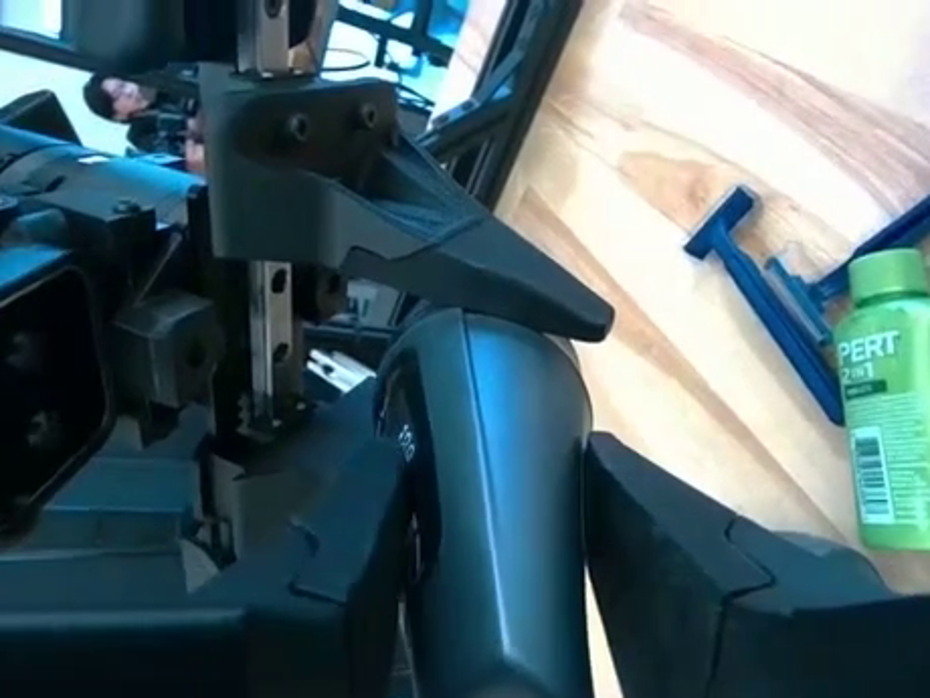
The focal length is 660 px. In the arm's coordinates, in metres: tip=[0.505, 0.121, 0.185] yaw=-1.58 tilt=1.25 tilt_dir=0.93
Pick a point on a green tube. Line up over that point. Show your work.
Green tube: at (922, 484)
Where the gripper would land: (504, 476)
Error right in the picture ~ -0.032 m, after correcting for the viewing angle (in raw pixels, the point is right of the landing spot)
Error up in the picture ~ 0.004 m
Picture right, in the arm's axes = (cos(yaw), sin(yaw)) = (cos(-1.58), sin(-1.58)) = (-0.009, -1.000)
Picture up, in the arm's axes = (-sin(yaw), cos(yaw)) = (1.000, -0.009)
Move = error right * picture right + error up * picture up = -0.032 * (-0.009, -1.000) + 0.004 * (1.000, -0.009) = (0.004, 0.032) m
Target = tip + move = (0.505, 0.121) + (0.004, 0.032) = (0.509, 0.153) m
Distance to move = sqrt(0.004**2 + 0.032**2) = 0.032 m
Lined up before moving (within 0.02 m)? 0.032 >= 0.02, so no
